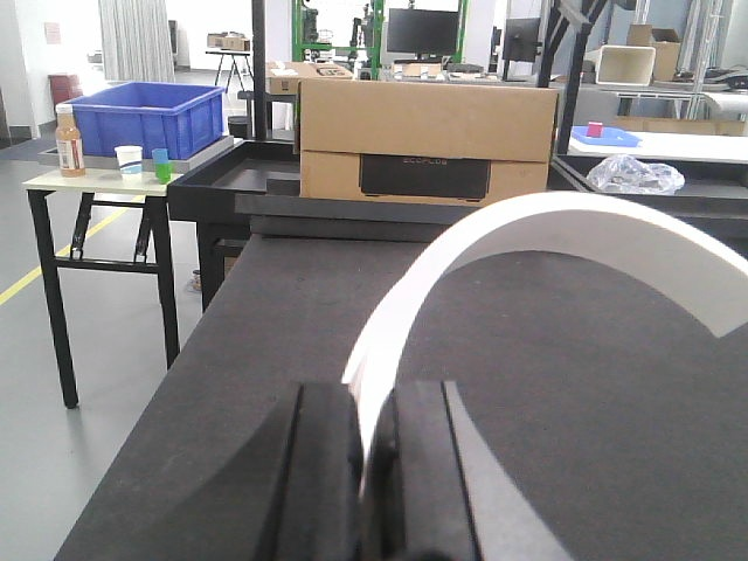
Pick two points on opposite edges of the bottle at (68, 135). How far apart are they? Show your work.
True size ≈ 19.8 cm
Edges: (65, 102), (72, 176)
Apparent size = √((72 − 65)² + (176 − 102)²) = 74 px
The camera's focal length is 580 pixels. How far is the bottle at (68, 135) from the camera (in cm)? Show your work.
Distance = focal length × true size / apparent size = 580 × 19.8 / 74 = 155.2 cm
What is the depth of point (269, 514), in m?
0.071
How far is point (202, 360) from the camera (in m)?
0.720
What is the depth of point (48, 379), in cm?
198.4
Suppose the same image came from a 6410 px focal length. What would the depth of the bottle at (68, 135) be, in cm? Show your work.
Distance = focal length × true size / apparent size = 6410 × 19.8 / 74 = 1715.1 cm
